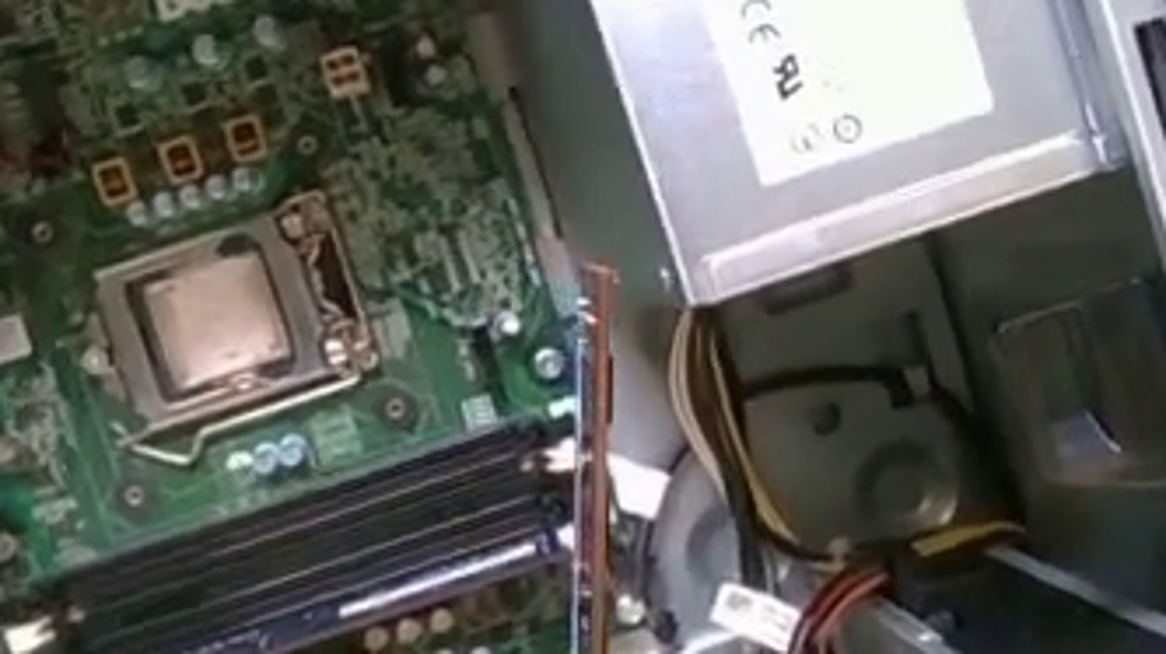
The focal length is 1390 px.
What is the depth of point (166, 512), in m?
0.379
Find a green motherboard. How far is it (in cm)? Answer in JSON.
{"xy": [141, 218], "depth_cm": 36.6}
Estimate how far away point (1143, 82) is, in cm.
22.8
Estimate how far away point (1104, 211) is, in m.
0.254
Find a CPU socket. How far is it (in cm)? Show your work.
Location: (225, 330)
Edge pixels: (119, 377), (352, 288)
Size in pixels = √((352 - 119)² + (377 - 288)²) = 249 px
Physical size ≈ 6.7 cm
Distance = focal length · physical size / size in pixels = 1390 · 6.7 / 249 = 37.4 cm
